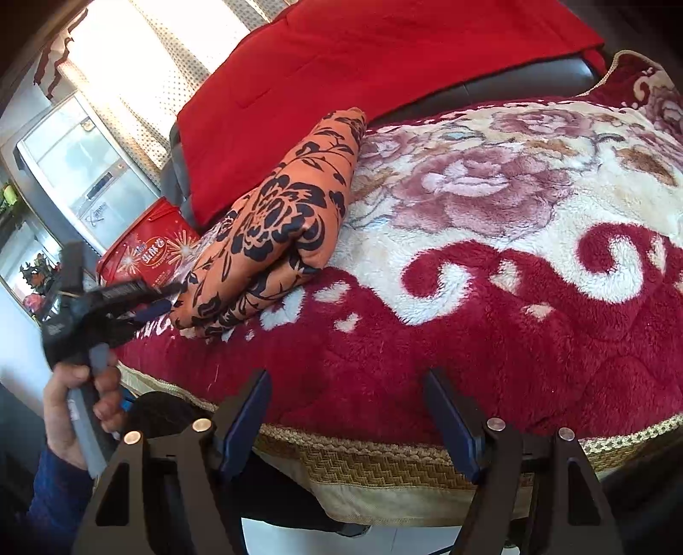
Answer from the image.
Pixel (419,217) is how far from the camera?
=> around 0.178 m
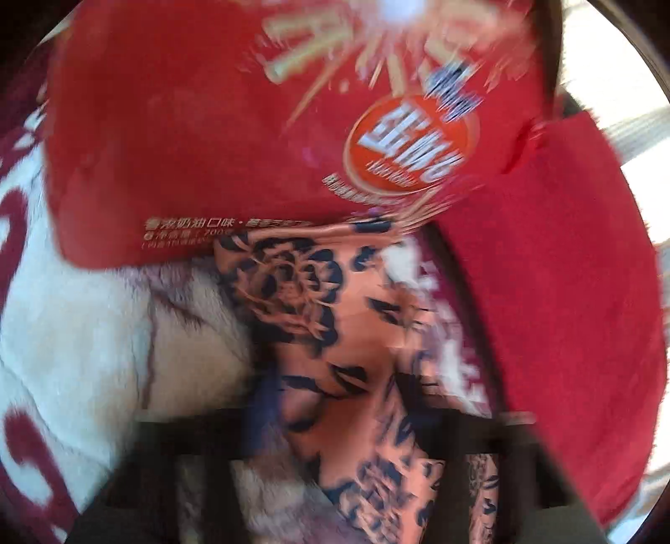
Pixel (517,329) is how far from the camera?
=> around 0.339 m
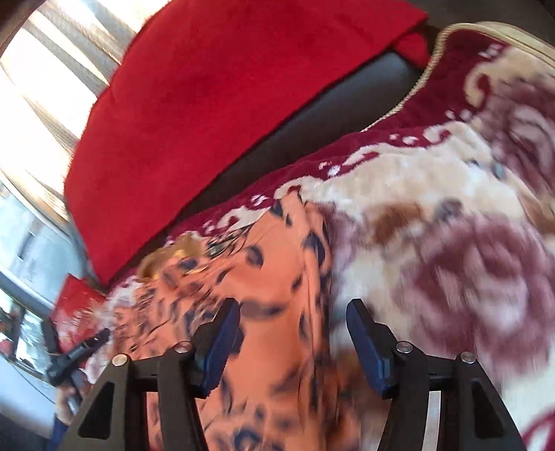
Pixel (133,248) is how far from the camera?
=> around 0.625 m
